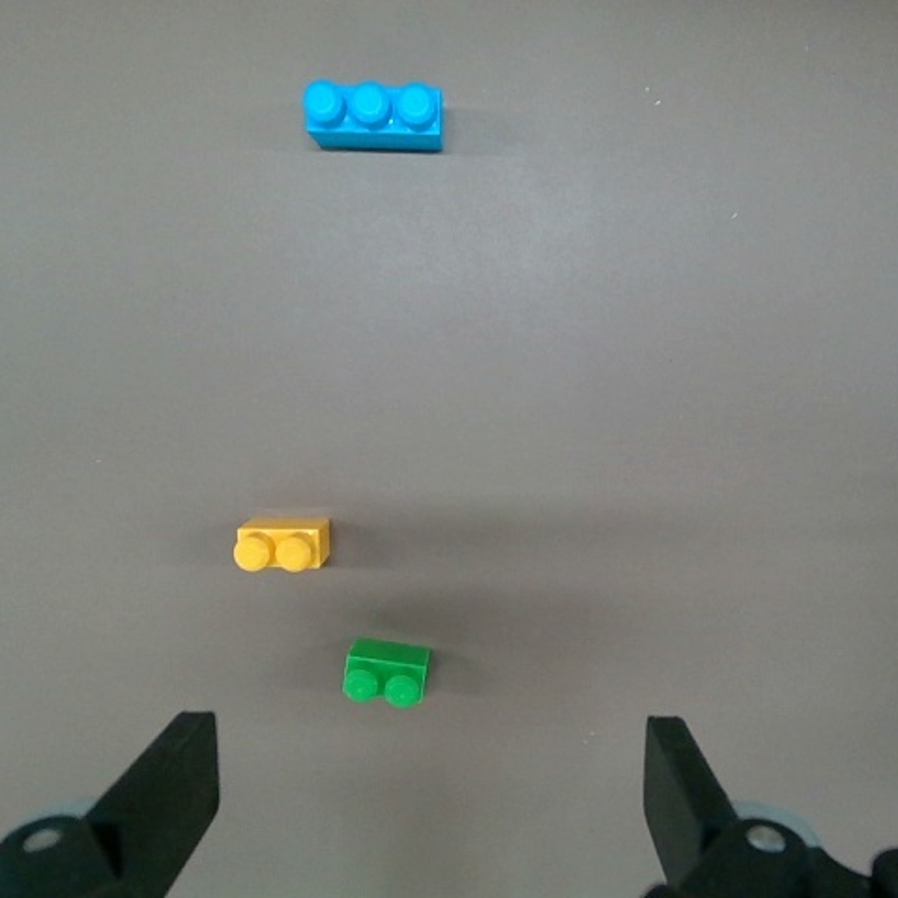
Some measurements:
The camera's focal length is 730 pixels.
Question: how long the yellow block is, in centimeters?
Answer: 6.6

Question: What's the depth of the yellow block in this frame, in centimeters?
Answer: 52.7

